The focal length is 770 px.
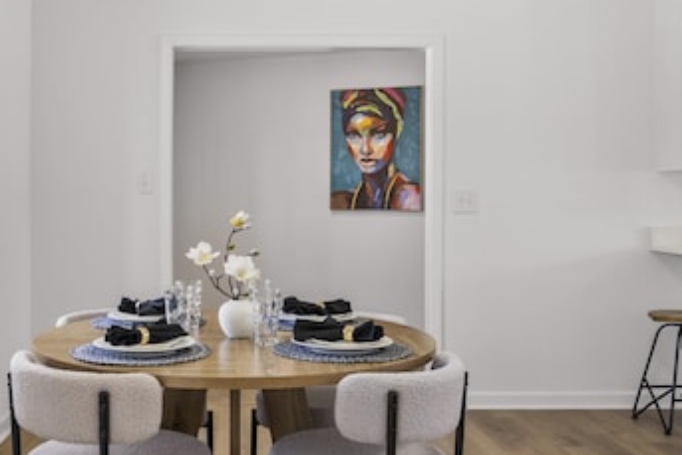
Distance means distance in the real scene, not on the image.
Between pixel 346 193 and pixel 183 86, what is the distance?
1.45 m

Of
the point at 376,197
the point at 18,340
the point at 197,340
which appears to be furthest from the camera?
the point at 376,197

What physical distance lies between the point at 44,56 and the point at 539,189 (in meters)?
2.84

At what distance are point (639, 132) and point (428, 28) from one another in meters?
1.29

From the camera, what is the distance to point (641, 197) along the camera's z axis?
4.54m

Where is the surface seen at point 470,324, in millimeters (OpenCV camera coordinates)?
(699, 537, 4437)

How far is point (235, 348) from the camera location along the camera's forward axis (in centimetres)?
222

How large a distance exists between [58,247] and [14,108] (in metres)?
0.81

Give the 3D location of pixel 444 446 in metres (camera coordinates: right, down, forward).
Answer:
(0.47, 1.02, 3.75)

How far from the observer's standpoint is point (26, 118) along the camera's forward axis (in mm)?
3985

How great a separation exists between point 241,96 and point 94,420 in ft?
13.5

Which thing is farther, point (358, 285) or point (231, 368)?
point (358, 285)

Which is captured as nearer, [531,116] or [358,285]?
[531,116]

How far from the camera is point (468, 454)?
12.0 ft

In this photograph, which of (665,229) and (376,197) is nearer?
(665,229)

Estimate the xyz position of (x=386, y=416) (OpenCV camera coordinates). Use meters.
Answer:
(0.10, 0.44, 1.86)

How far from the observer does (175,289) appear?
246 centimetres

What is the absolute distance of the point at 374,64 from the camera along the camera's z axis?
18.1 feet

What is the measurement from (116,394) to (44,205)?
2.64 meters

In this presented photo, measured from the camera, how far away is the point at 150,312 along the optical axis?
8.15ft

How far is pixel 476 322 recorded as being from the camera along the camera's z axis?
444cm

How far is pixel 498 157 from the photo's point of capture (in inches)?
175

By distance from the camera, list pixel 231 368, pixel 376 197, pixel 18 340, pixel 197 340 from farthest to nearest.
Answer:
pixel 376 197
pixel 18 340
pixel 197 340
pixel 231 368
